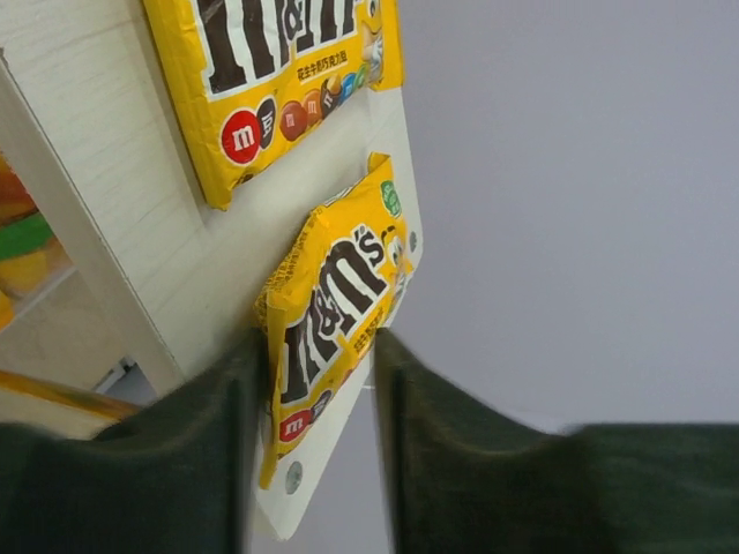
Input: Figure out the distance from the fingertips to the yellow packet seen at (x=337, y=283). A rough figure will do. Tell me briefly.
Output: The yellow packet seen at (x=337, y=283) lies roughly 2 centimeters from the fingertips.
